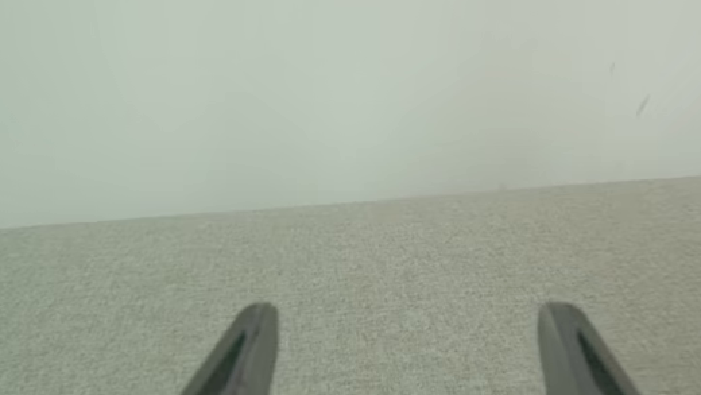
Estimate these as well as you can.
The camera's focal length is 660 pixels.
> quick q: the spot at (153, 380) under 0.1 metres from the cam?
Nope
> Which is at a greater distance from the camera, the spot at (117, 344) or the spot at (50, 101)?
The spot at (50, 101)
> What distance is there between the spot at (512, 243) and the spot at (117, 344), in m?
0.178 metres
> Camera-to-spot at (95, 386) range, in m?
0.228 metres
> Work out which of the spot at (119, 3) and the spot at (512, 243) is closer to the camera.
The spot at (512, 243)
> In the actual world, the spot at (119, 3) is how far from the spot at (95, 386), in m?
0.330 metres
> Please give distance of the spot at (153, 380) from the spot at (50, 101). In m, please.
0.339 metres
